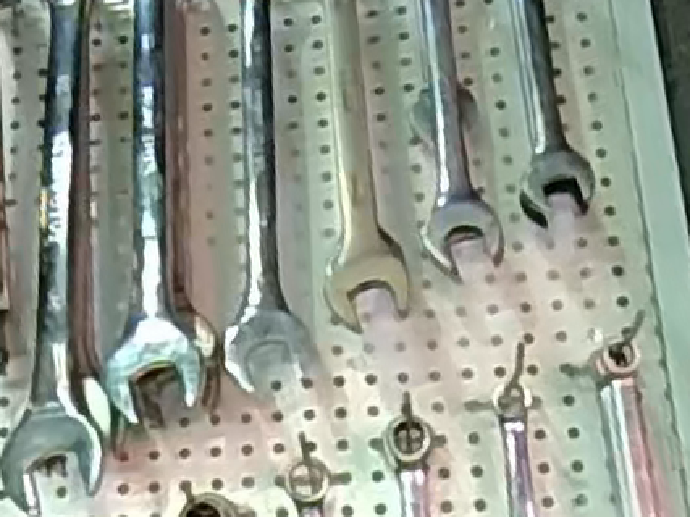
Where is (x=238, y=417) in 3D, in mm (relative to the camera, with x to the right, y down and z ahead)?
(-54, 81, 608)

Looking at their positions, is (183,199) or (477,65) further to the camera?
(477,65)

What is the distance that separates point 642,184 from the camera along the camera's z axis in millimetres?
637

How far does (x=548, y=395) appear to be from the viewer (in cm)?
60.5

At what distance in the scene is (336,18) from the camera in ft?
1.98

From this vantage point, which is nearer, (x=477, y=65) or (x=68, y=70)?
(x=68, y=70)

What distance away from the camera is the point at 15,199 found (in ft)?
2.13

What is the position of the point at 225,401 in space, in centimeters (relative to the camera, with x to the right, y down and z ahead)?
(-6.1, 7.3, 61.0)

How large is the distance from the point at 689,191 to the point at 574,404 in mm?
136

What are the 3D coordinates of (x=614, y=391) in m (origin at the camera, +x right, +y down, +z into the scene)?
(0.122, 0.060, 0.563)

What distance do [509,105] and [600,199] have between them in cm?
6.8

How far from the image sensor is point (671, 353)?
611mm

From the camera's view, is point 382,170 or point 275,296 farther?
point 382,170

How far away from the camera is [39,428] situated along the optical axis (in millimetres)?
540

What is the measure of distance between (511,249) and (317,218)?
10.2 centimetres

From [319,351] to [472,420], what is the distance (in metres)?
0.08

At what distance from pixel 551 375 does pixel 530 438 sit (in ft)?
0.11

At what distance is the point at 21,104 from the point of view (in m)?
0.67

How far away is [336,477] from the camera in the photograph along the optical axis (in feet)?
1.96

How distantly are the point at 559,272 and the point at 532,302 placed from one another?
2.1 cm

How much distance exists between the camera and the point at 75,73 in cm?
59.9
